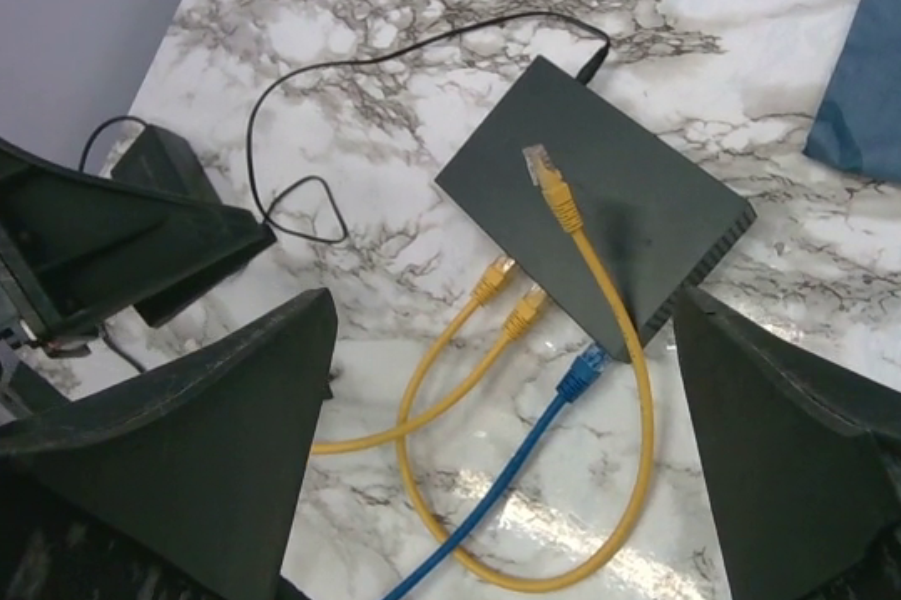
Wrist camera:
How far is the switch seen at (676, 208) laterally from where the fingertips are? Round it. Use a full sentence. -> The left/right gap between the gripper fingers and the switch seen at (676, 208) measures 0.08 metres to the right.
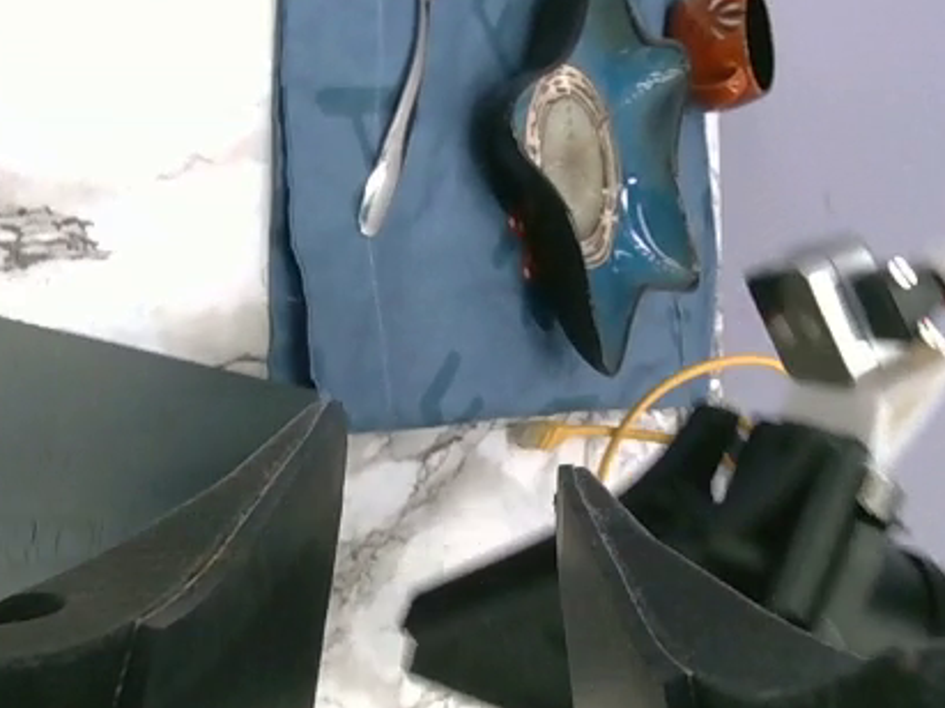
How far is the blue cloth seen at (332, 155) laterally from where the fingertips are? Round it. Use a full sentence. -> The left/right gap between the gripper fingers and the blue cloth seen at (332, 155) measures 0.05 metres to the left.
